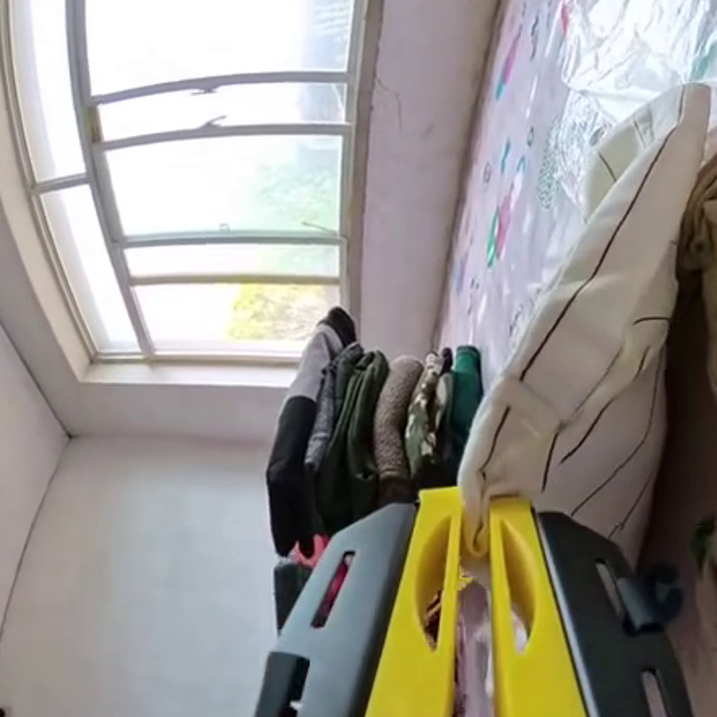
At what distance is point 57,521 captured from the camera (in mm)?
3362

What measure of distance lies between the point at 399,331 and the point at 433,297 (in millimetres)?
333

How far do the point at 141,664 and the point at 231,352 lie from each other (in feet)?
7.697

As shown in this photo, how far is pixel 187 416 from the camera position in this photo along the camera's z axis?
3677 millimetres

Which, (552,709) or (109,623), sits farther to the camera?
(109,623)

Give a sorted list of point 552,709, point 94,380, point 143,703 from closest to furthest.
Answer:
point 552,709
point 143,703
point 94,380

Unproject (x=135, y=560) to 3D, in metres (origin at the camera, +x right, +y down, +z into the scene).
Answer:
(-1.767, 1.383, 3.103)

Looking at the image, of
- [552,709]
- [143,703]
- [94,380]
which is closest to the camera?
[552,709]

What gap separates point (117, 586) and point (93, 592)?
0.226 m

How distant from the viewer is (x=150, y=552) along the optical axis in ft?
10.320

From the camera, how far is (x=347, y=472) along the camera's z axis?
3.422 ft

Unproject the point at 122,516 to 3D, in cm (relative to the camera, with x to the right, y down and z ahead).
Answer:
(-195.0, 112.1, 335.8)

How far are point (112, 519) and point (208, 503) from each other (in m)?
0.838

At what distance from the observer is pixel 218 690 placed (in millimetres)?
2440

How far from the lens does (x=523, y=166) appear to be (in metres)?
1.049

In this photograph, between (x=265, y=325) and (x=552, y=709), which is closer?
(x=552, y=709)

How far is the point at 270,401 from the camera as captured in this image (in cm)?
351.5

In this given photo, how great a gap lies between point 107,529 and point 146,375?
1232mm

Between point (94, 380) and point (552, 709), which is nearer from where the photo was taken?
point (552, 709)

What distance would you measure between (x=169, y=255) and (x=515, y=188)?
2.639 metres

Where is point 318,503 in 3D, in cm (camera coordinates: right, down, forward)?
(-10.7, 35.2, 110.4)

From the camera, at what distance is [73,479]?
3.628 meters

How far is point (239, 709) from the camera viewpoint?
2.345 m
